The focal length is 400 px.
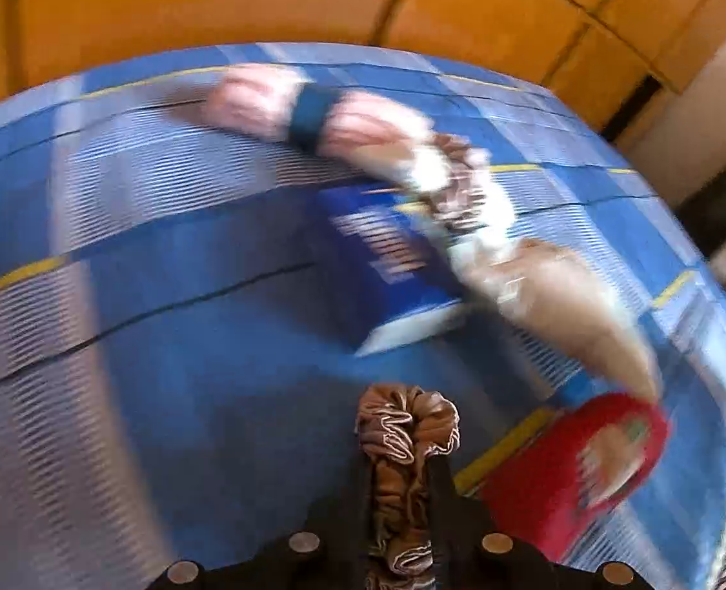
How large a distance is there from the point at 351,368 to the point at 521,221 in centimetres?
17.0

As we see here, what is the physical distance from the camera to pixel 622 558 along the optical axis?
0.122 m

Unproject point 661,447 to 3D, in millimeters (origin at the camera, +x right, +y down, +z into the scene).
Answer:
(128, 60, 125)

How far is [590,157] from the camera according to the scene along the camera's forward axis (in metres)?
0.399

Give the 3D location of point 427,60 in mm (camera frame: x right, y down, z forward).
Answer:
(66, -274, 397)

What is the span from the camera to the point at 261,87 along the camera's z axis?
0.192m

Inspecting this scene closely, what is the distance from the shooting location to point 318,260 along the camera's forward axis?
17.2 cm

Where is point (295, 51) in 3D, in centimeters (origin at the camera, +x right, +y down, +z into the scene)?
(-6.4, -22.3, 30.9)

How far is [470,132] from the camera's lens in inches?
12.08

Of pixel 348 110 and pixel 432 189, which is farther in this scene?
pixel 348 110

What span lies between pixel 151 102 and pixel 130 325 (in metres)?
0.169

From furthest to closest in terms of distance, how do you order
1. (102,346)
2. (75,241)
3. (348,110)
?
1. (348,110)
2. (75,241)
3. (102,346)

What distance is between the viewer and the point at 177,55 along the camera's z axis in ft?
0.857

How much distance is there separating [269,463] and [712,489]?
10.76 inches

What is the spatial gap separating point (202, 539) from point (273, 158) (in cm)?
18.6

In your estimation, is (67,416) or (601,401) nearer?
(67,416)

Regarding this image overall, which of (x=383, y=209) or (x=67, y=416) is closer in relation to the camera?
(x=67, y=416)

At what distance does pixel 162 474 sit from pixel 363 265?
102mm

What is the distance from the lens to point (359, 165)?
19.1cm

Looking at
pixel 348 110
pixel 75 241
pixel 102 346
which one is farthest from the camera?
pixel 348 110

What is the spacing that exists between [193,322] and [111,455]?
0.058 meters

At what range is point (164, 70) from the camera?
9.51 inches

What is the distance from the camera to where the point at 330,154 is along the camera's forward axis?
0.701 ft
